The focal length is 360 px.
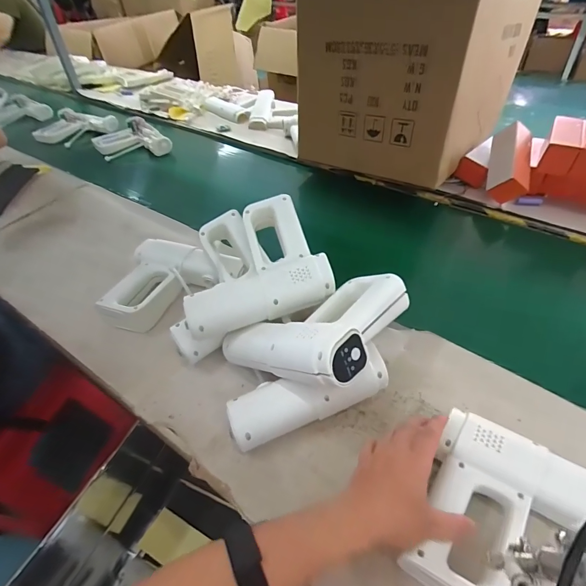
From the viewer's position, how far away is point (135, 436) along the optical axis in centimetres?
91.1

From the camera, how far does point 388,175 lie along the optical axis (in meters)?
0.831

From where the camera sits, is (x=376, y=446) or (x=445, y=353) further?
(x=445, y=353)

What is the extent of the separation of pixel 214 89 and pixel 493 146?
1.176m

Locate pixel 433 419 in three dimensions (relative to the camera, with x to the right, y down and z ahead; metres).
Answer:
(0.156, 0.141, 0.404)

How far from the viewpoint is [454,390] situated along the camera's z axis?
1.634 ft

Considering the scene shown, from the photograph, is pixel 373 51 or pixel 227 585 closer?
pixel 227 585

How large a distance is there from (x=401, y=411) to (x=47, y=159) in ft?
7.222

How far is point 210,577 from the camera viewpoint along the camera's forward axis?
0.303m

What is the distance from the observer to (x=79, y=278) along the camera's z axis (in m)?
0.864

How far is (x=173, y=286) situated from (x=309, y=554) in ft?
1.521

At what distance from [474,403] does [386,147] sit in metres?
0.572

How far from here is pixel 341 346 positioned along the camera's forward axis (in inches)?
15.38

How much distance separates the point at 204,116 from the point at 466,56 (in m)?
1.018

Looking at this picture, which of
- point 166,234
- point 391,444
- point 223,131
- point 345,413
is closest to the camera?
point 391,444

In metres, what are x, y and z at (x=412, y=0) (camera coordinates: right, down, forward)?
(0.214, -0.522, 0.649)

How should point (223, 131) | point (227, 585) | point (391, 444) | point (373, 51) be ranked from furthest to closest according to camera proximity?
point (223, 131)
point (373, 51)
point (391, 444)
point (227, 585)

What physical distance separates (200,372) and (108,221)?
63.4cm

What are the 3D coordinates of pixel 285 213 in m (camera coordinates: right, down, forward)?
(-0.011, -0.125, 0.572)

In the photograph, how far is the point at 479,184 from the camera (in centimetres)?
86.0

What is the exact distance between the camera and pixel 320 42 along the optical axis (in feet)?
2.525

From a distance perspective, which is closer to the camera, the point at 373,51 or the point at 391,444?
the point at 391,444

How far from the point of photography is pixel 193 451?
0.477 metres
